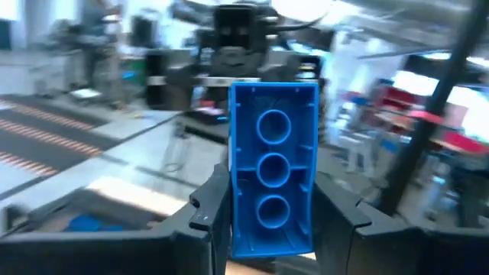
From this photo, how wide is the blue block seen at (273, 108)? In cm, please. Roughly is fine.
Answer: 3 centimetres
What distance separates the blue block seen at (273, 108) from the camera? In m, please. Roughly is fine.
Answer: 0.09 metres
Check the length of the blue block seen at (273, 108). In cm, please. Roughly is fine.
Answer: 6 centimetres
